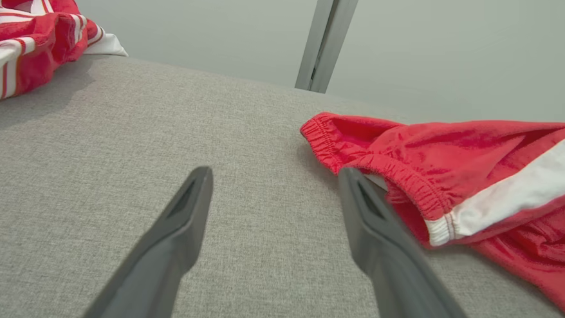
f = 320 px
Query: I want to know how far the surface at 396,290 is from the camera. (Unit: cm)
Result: Around 7 centimetres.
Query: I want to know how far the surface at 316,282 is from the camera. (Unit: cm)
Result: Around 19 centimetres.
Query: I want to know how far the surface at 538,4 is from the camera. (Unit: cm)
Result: Around 67 centimetres.
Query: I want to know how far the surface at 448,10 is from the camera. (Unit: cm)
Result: Around 66 centimetres.
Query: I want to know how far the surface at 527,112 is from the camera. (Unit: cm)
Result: Around 83 centimetres.
